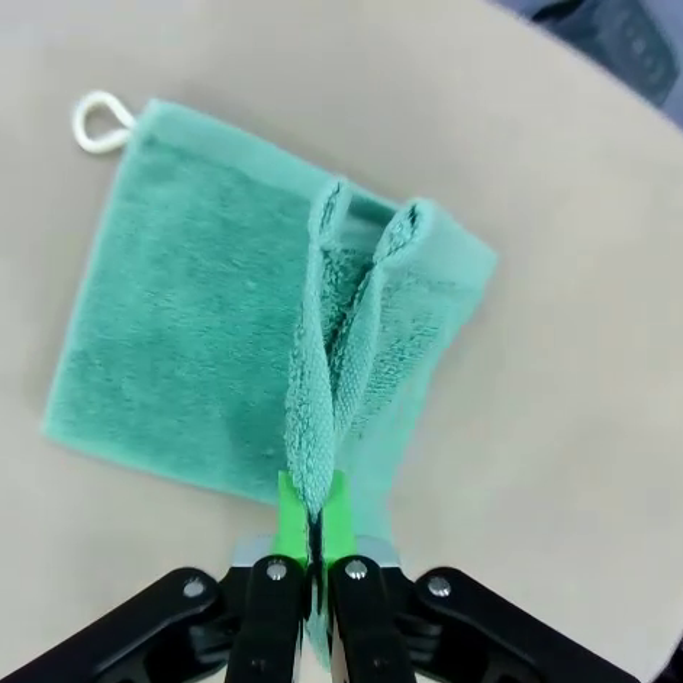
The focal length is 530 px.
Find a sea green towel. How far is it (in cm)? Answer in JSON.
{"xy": [267, 312], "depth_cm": 25.8}
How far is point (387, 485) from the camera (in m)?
0.299
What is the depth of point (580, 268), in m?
0.313
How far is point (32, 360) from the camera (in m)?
0.238
